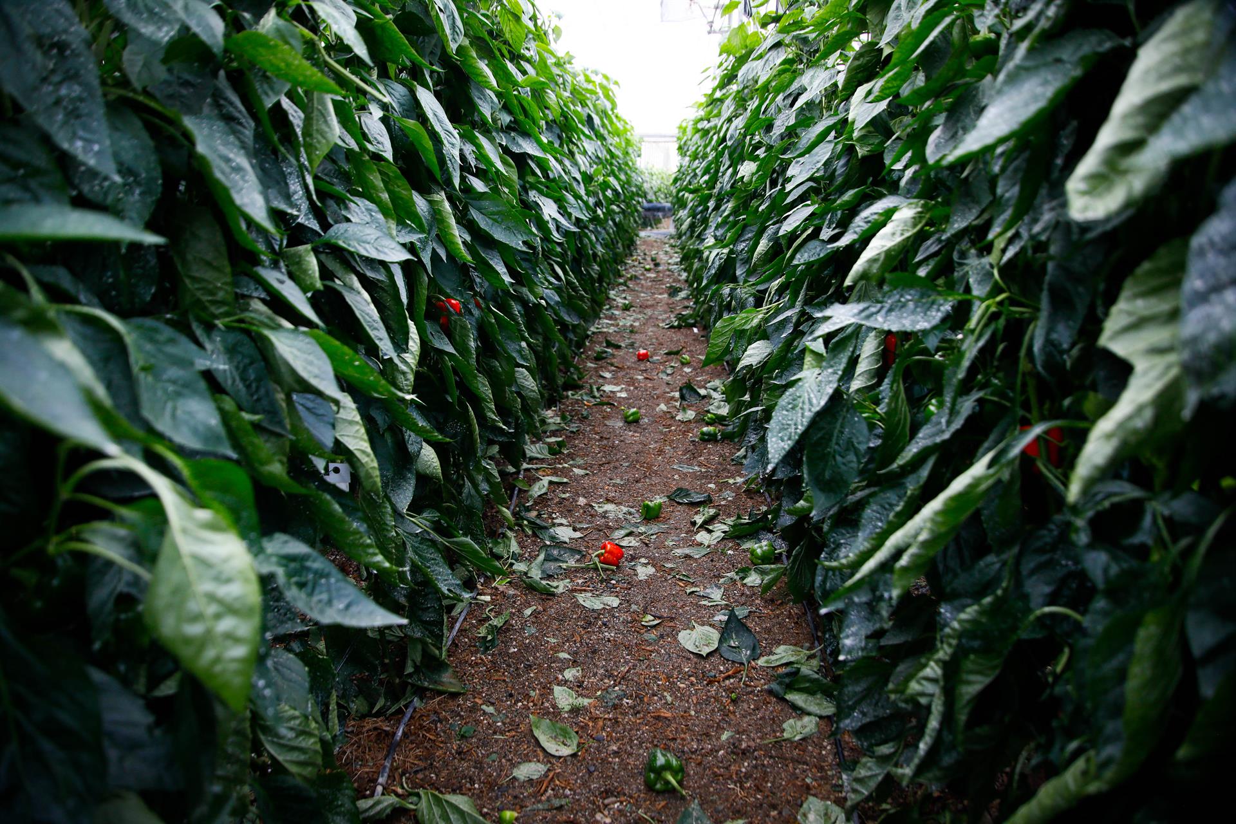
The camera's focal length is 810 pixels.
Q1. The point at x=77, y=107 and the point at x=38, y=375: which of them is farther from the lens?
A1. I think the point at x=77, y=107.

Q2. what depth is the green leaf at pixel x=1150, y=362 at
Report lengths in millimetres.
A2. It's 487 mm away.

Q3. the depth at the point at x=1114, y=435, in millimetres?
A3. It's about 488 mm away.

